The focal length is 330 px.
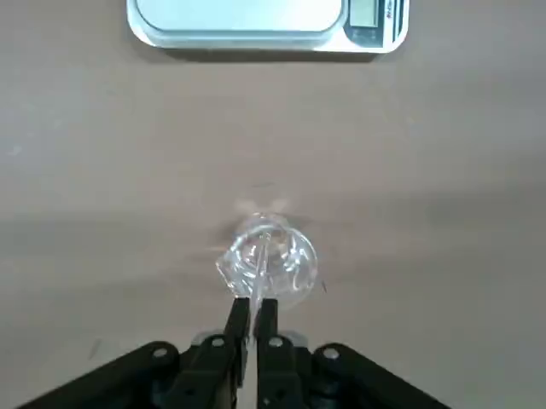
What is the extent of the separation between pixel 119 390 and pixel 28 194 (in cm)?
23.7

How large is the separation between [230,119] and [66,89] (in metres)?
0.126

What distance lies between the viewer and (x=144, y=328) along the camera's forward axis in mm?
284

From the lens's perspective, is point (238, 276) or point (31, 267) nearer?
point (238, 276)

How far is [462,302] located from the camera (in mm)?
311

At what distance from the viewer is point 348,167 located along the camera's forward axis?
0.281 m

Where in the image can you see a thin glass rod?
[258, 273]

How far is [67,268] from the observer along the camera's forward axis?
270mm

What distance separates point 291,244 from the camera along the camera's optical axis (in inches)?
9.29

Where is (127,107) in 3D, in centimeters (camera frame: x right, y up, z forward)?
(-11.5, 7.9, 25.7)

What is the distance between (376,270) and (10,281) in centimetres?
30.8

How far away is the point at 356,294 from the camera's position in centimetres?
29.9

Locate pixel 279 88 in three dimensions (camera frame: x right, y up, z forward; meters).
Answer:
(0.004, 0.098, 0.266)

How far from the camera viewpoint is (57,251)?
0.878 feet

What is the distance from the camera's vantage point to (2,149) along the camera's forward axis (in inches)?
9.93

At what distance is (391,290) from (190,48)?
261 mm

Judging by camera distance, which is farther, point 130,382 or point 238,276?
point 238,276

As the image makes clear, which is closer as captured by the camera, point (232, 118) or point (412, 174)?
point (232, 118)
